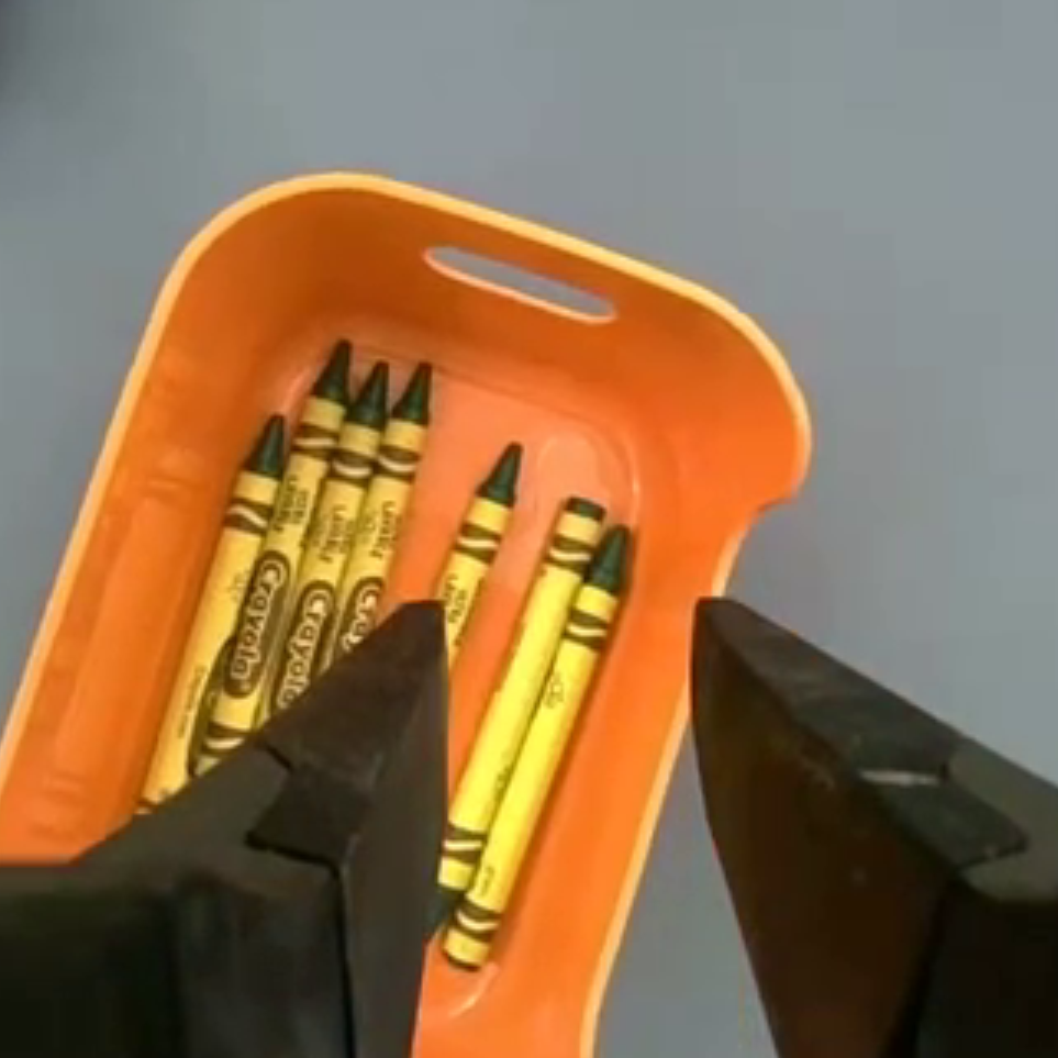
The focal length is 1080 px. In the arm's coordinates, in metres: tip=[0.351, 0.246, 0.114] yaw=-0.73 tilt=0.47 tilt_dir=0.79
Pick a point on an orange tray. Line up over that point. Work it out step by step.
Orange tray: at (690, 469)
Going straight down, the gripper lands at: (513, 630)
Offset right in the image: about 0.034 m
Offset up in the image: about 0.031 m
Image right, in the arm's axes = (cos(yaw), sin(yaw)) = (cos(-0.73), sin(-0.73)) = (0.745, -0.667)
Image up, in the arm's axes = (-sin(yaw), cos(yaw)) = (0.667, 0.745)
Move = offset right * image right + offset up * image up = 0.034 * (0.745, -0.667) + 0.031 * (0.667, 0.745) = (0.046, 0.000) m
New position = tip + move = (0.351, 0.246) + (0.046, 0.000) = (0.397, 0.246) m
Length of the move = sqrt(0.046^2 + 0.000^2) = 0.046 m
Already lined up (within 0.02 m)? 0.046 >= 0.02, so no
